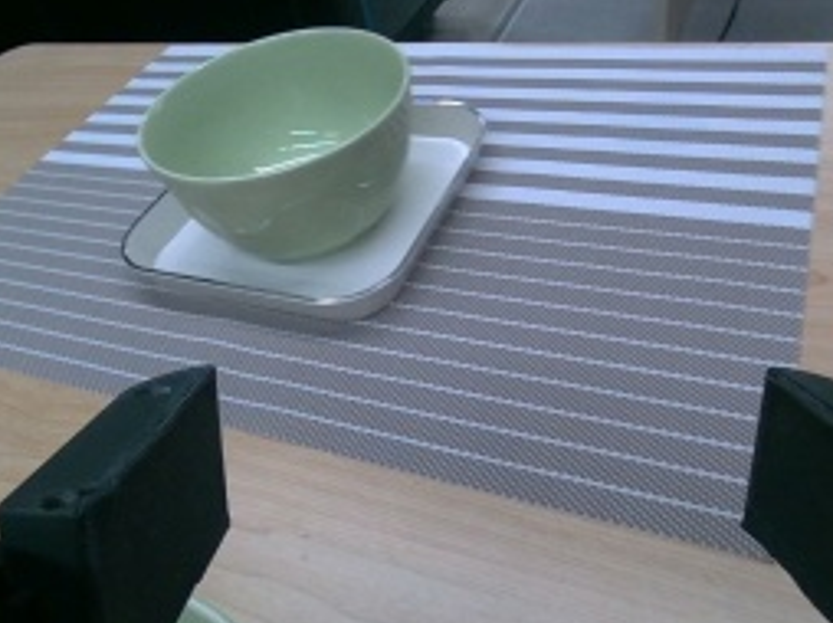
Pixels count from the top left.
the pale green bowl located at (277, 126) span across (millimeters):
118
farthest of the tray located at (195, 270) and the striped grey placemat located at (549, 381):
tray
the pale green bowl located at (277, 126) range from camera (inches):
14
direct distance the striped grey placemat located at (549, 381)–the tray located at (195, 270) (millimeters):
184
